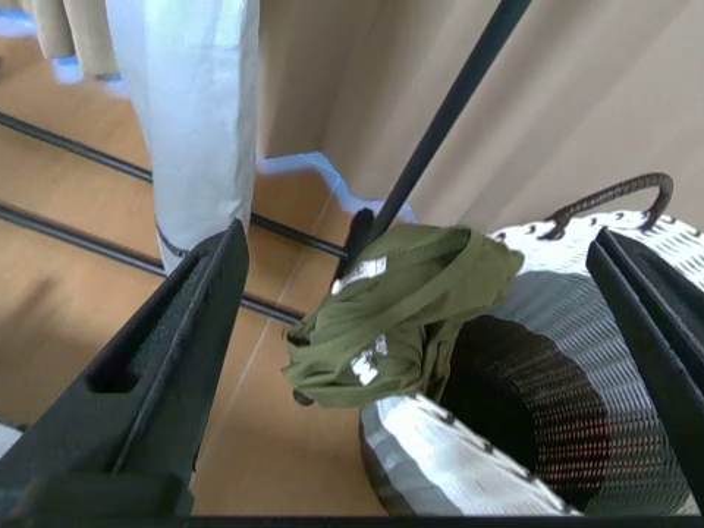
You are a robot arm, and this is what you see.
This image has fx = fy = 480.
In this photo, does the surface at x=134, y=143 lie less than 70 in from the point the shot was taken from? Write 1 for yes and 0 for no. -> 1
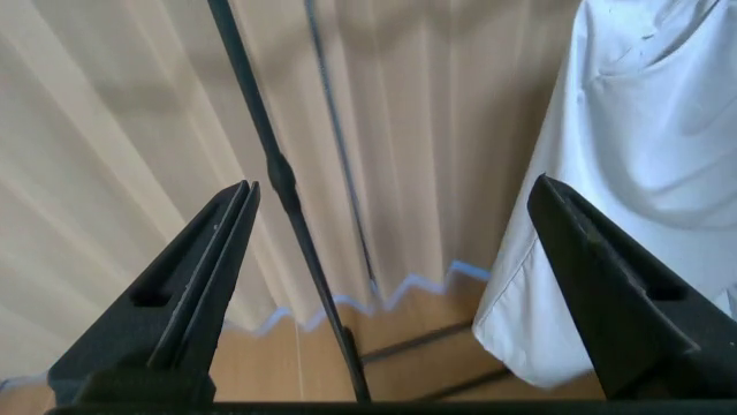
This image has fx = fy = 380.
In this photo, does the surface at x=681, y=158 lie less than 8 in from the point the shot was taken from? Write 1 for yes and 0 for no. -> 0
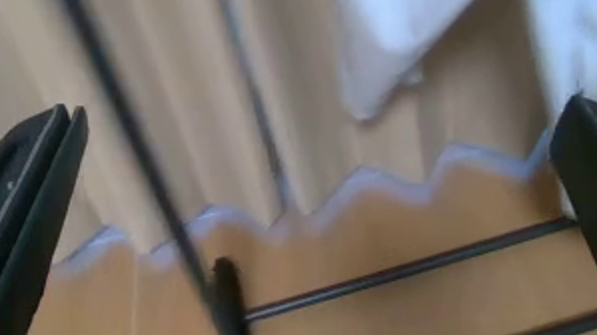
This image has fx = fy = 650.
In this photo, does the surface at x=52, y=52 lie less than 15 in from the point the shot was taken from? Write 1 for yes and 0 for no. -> 0
